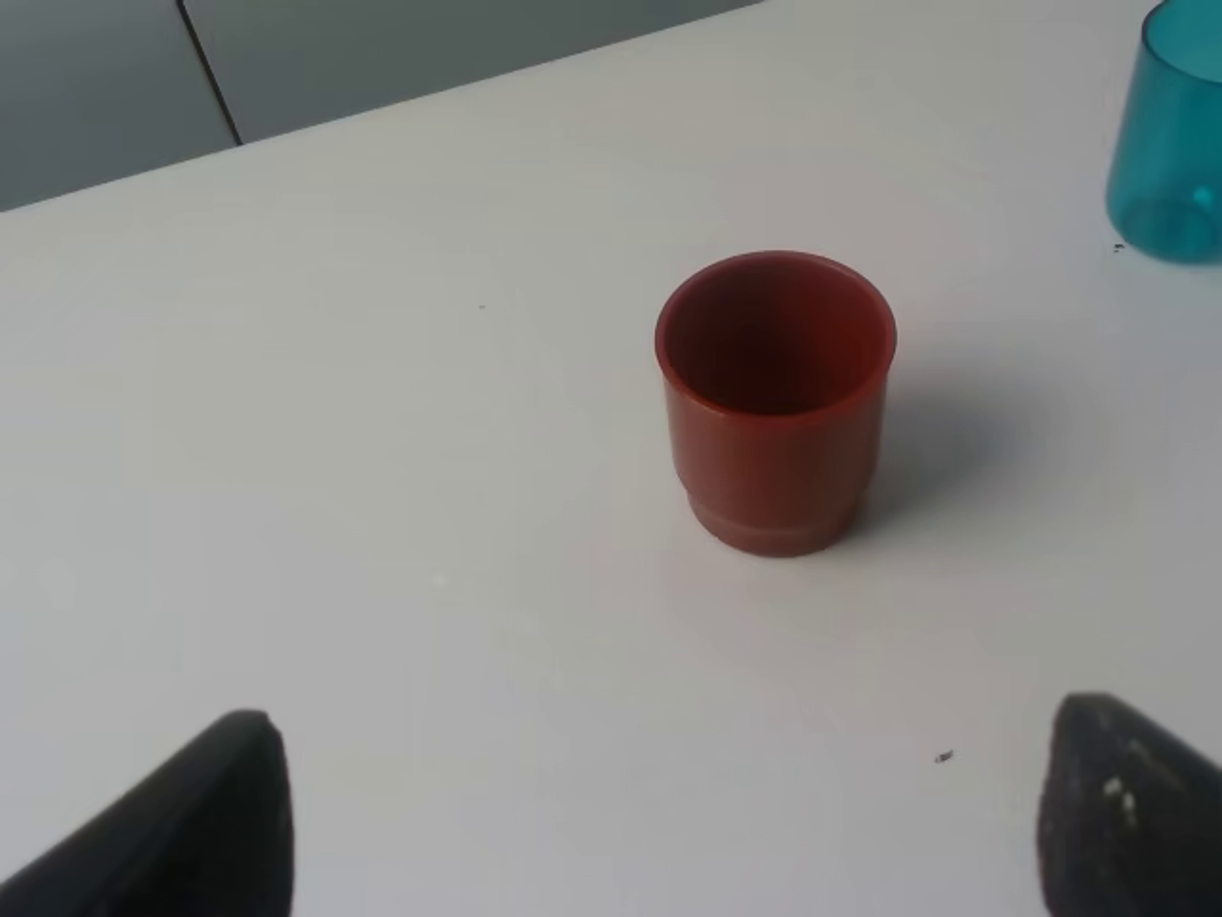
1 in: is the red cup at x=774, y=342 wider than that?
yes
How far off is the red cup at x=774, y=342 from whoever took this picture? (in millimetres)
431 mm
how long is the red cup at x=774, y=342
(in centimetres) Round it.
11 cm
